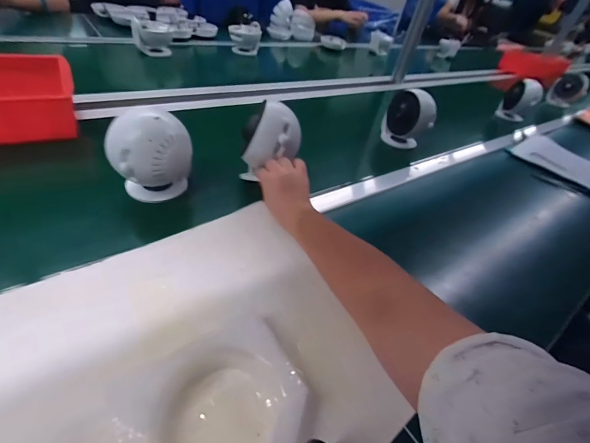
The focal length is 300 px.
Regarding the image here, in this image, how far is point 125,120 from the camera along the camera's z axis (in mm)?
414

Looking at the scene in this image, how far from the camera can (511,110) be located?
3.451ft

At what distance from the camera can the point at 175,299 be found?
376 mm

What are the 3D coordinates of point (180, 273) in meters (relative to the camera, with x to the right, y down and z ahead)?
(-0.150, 0.068, 0.398)

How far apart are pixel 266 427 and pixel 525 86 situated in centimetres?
122.4

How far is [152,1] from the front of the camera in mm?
1600

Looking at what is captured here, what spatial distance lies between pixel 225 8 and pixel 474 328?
7.923 ft

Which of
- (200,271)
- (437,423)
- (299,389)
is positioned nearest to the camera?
(437,423)

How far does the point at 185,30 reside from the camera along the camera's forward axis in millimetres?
1093

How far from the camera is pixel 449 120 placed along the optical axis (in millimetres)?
1377

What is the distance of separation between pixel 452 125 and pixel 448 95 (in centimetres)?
12.6

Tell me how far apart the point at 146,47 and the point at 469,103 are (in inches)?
47.71

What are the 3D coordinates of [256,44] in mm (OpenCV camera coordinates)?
(-142, -654, 1125)

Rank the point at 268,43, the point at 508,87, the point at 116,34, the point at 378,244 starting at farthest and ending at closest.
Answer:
the point at 268,43 > the point at 116,34 > the point at 508,87 > the point at 378,244

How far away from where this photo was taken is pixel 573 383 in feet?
0.606

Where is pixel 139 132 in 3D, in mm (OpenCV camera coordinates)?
(-213, -122, 416)

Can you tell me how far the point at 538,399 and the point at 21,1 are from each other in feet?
4.863

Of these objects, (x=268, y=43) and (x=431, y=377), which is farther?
(x=268, y=43)

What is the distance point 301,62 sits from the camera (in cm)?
152.9

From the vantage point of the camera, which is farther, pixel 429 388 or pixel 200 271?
pixel 200 271

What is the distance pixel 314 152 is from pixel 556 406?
1140 mm

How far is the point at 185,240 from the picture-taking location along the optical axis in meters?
0.430

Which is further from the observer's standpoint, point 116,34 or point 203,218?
point 116,34
